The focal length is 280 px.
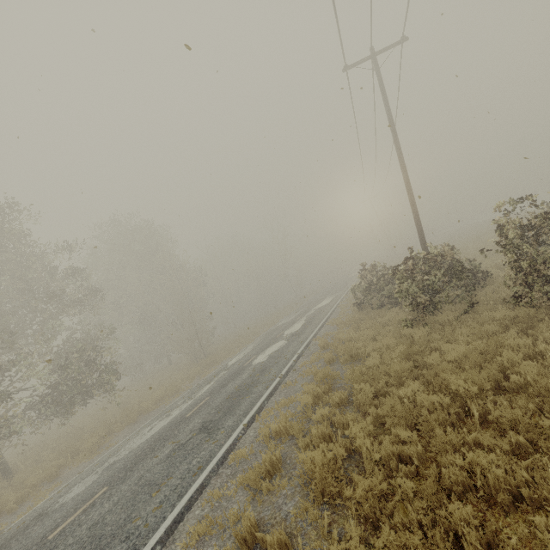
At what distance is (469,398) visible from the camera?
18.4 ft

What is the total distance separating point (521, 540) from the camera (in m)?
3.15

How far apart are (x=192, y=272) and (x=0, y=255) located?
18.6 m

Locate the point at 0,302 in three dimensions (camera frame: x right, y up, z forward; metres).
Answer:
(-15.83, -1.61, 15.85)

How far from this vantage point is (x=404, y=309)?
1341 cm

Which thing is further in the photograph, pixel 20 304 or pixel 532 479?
pixel 20 304

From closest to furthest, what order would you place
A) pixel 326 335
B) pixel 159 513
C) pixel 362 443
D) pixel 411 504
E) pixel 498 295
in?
pixel 411 504 → pixel 362 443 → pixel 159 513 → pixel 498 295 → pixel 326 335

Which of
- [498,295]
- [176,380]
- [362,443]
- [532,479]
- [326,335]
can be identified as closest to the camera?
[532,479]

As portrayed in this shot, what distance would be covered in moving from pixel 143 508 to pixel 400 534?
19.0 ft

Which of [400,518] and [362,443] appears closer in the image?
[400,518]

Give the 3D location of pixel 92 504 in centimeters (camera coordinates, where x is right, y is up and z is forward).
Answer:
(-484, -609, 728)

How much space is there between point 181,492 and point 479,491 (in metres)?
5.87

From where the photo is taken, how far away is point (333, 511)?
4.38m

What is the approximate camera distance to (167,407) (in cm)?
1445

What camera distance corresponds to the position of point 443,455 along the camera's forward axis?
4.44 meters

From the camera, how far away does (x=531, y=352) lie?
604 centimetres

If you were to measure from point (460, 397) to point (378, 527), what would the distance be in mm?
2991

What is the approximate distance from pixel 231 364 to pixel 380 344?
10528 millimetres

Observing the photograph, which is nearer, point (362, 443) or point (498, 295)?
point (362, 443)

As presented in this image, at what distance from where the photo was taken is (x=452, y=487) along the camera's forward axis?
3949mm

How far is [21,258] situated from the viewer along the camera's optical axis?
1642 cm

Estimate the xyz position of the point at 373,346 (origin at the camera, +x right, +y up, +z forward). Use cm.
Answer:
(363, -265, 1016)
